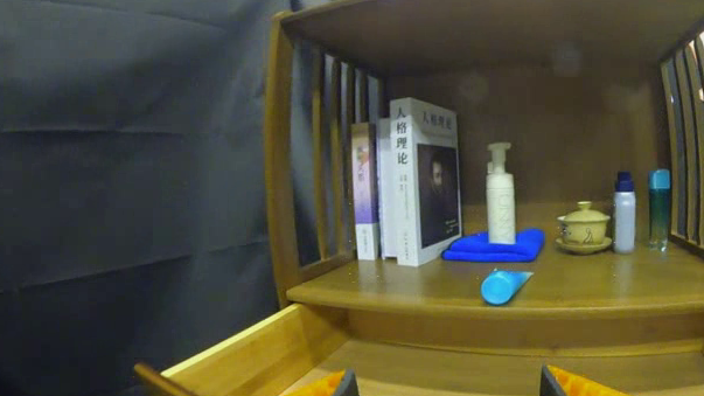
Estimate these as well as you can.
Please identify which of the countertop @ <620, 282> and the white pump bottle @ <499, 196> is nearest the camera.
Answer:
The closer one is the countertop.
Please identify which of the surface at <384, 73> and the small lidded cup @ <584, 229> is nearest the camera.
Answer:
The closer one is the small lidded cup @ <584, 229>.
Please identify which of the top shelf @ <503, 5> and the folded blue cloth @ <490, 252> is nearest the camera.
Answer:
The closer one is the top shelf.
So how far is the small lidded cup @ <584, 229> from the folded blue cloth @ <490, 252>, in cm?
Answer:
I'd say 14.4 centimetres.
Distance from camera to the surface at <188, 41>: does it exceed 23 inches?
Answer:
yes
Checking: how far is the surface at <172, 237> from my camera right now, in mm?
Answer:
Around 889 millimetres.
